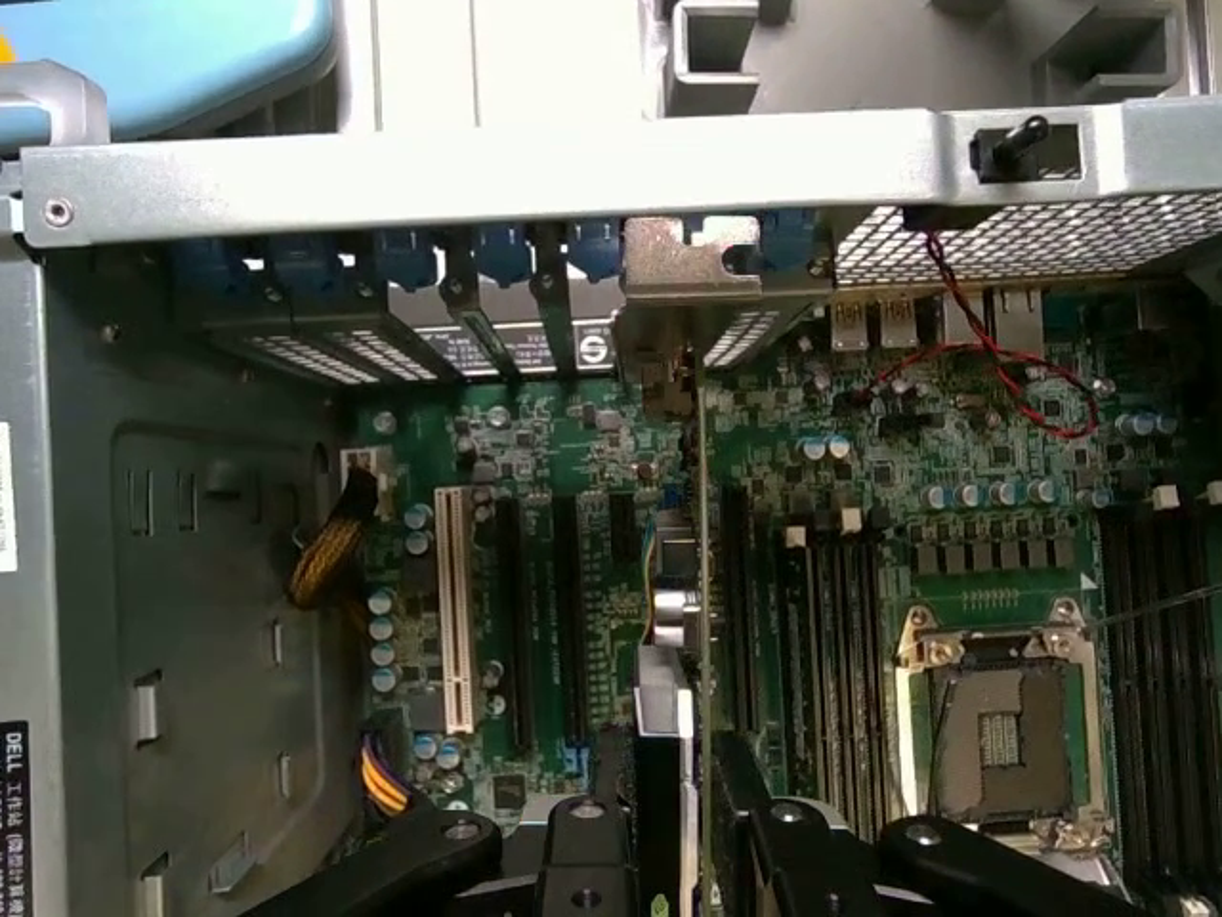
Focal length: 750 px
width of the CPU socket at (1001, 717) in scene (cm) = 8
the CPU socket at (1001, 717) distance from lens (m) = 0.28
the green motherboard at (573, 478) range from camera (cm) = 28
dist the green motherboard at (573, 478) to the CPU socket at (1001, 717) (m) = 0.18
